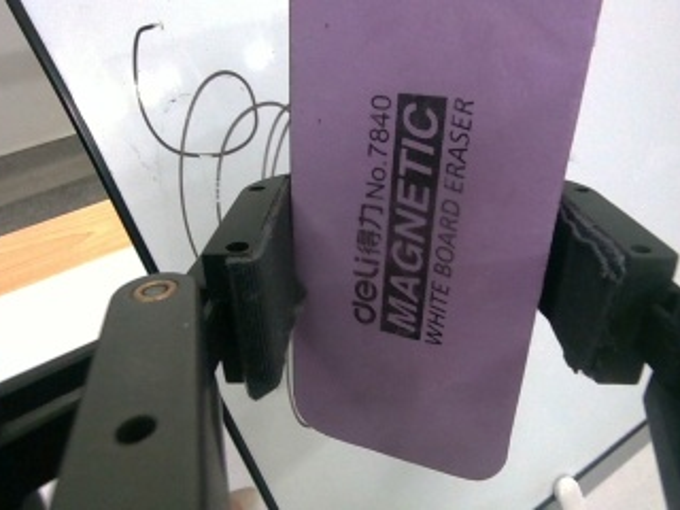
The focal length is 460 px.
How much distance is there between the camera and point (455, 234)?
9.1 cm

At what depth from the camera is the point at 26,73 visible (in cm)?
125.9

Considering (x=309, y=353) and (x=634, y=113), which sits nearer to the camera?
(x=309, y=353)

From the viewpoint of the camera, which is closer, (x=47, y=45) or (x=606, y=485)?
(x=47, y=45)

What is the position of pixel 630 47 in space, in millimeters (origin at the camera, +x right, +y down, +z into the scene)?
(134, -96, 200)

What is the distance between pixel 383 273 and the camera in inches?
3.87

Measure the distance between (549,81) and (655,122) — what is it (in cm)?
17.8

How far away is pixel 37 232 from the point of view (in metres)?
0.422

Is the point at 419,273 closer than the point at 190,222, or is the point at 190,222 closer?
the point at 419,273

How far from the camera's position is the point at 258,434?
160 mm

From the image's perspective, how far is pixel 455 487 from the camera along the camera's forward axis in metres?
0.189

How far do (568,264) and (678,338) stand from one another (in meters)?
0.025

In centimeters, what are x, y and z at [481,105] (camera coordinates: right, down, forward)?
(2.6, -2.8, 8.3)

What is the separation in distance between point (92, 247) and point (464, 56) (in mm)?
391

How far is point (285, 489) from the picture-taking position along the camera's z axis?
165mm

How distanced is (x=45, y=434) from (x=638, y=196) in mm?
239

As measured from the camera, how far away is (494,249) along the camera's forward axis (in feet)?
0.294
